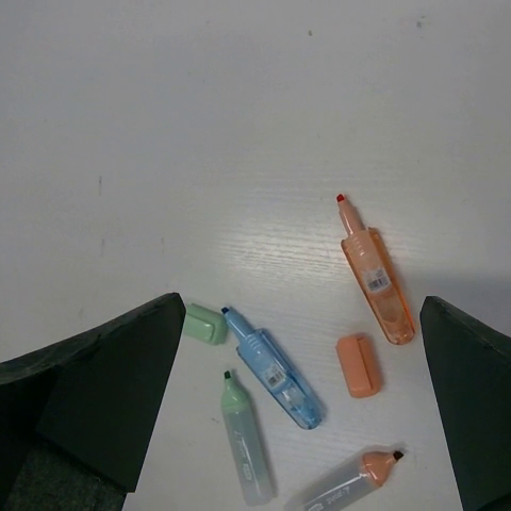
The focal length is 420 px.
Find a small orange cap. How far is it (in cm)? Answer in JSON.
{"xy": [357, 357], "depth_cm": 29.0}
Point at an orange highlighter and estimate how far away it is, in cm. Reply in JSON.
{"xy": [364, 249], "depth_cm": 29.1}
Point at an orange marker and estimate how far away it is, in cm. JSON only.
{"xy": [360, 476], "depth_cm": 30.4}
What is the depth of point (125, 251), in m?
0.367
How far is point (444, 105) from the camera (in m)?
0.288
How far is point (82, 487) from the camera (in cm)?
8.9
